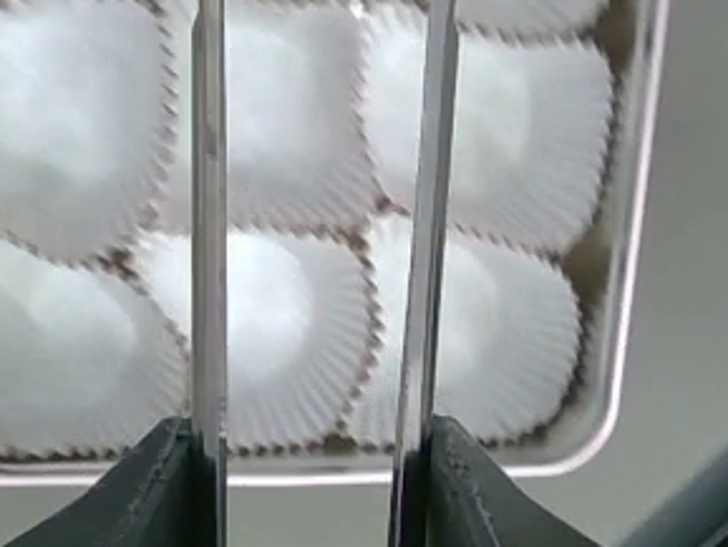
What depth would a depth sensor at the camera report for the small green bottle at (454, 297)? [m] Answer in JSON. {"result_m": null}
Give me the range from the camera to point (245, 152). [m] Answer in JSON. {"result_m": 0.267}
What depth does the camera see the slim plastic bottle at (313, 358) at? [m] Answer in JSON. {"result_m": null}
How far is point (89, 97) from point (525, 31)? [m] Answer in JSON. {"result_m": 0.117}
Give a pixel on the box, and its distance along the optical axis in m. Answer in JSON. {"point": [492, 127], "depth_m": 0.280}
